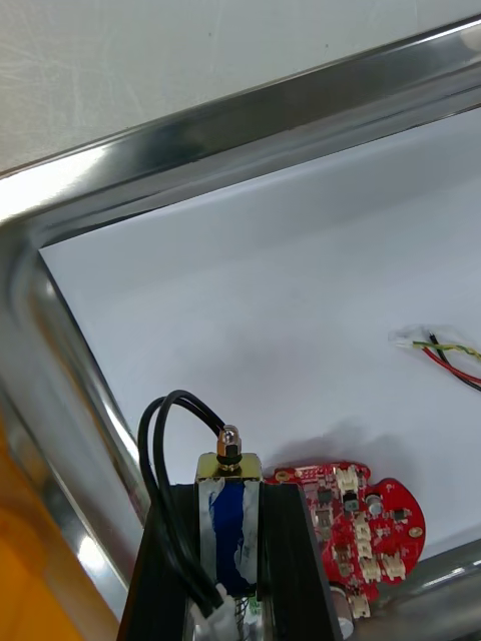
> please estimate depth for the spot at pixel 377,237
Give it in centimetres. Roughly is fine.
14cm, roughly.
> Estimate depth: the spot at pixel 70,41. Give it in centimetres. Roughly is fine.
About 11cm.
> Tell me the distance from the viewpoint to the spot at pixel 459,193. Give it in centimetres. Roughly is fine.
Estimated at 14cm.
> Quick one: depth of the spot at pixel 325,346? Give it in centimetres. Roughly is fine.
About 16cm.
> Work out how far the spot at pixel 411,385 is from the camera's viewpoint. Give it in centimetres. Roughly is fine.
Depth: 17cm.
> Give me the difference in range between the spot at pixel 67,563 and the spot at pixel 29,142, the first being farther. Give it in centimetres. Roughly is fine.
Roughly 5cm farther from the camera.
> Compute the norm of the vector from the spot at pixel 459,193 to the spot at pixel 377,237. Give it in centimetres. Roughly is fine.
3cm or so.
